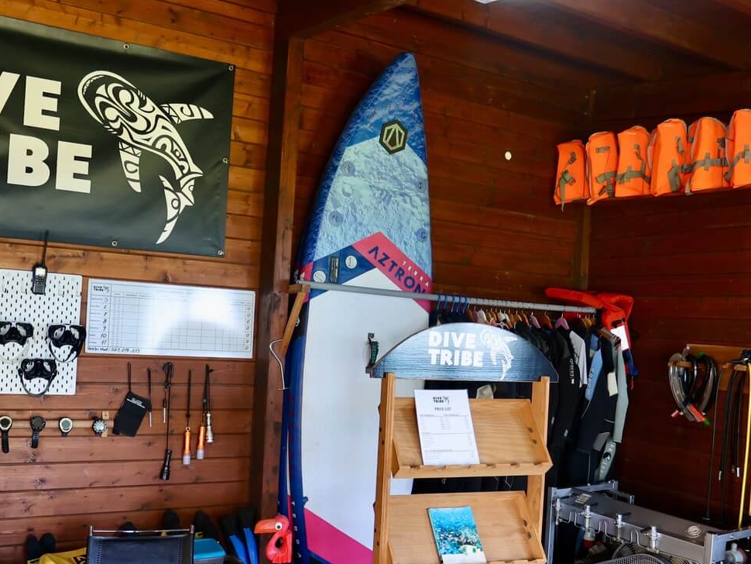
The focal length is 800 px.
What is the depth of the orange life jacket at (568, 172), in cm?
455.9
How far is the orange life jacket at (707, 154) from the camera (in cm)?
385.9
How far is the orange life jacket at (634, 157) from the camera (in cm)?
417.6
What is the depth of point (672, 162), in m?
4.012
